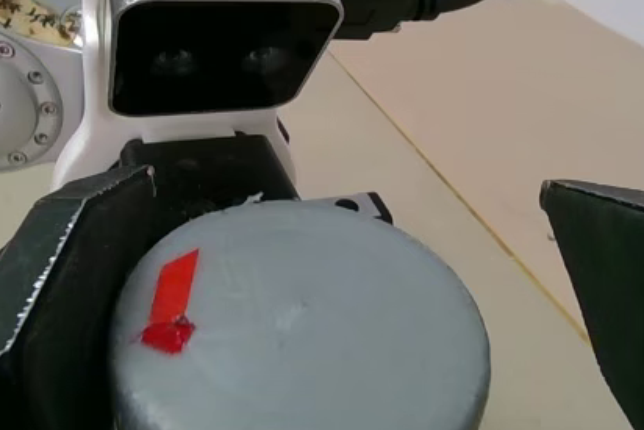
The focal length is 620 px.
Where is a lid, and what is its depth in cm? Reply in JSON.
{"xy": [294, 346], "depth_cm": 7.2}
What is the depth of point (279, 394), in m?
0.07
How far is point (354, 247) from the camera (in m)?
0.09
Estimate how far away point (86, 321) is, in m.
0.07
